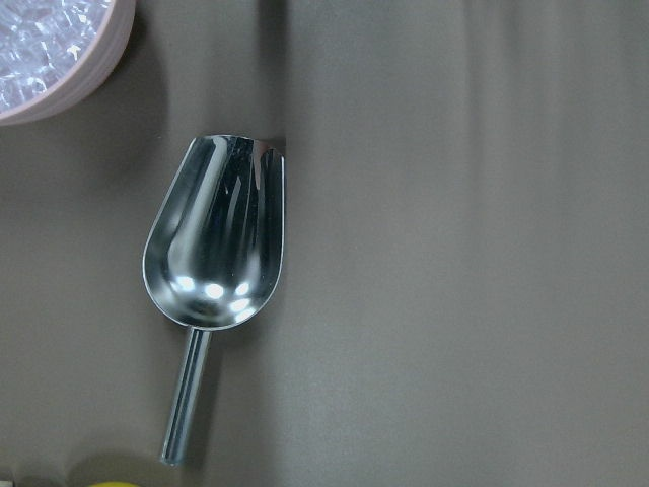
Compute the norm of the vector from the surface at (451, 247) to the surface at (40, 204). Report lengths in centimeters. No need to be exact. 33 centimeters.
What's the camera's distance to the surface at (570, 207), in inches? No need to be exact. 15 inches.
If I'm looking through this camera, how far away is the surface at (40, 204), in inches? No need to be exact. 14 inches.
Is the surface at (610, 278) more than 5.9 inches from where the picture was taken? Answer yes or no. Yes.
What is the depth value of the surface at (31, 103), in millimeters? 275 millimeters.
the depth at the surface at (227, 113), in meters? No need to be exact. 0.37 meters.
